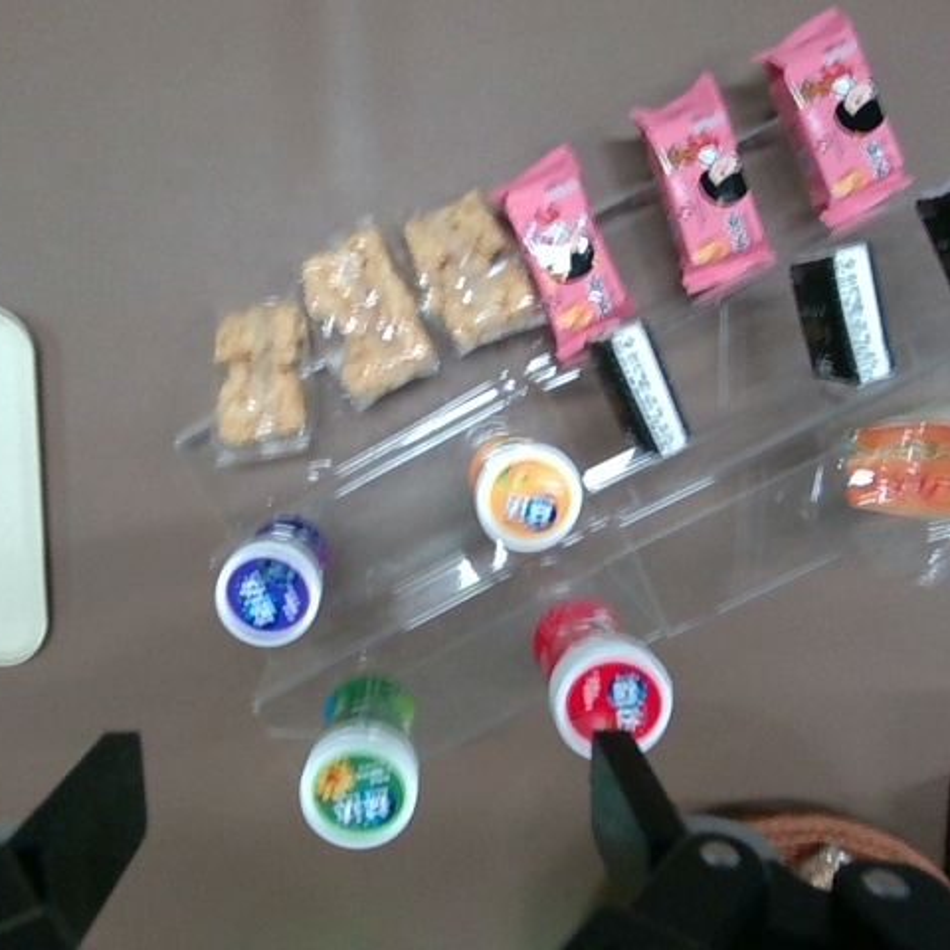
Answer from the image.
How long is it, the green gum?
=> Roughly 9.0 cm.
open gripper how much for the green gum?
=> Looks like 5.3 cm.
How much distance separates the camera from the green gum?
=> 35.5 cm or so.
